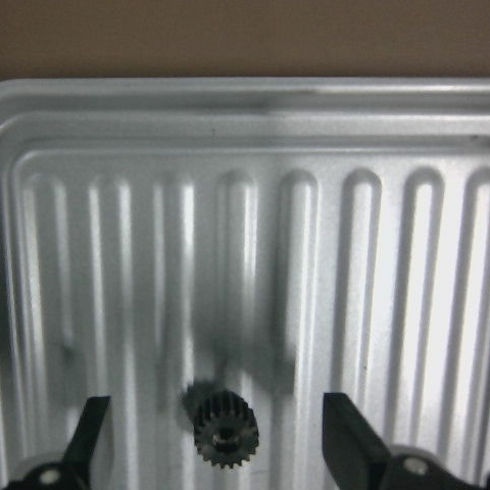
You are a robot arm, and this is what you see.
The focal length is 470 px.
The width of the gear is 0.8 in.
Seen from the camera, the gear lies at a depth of 5.9 in.
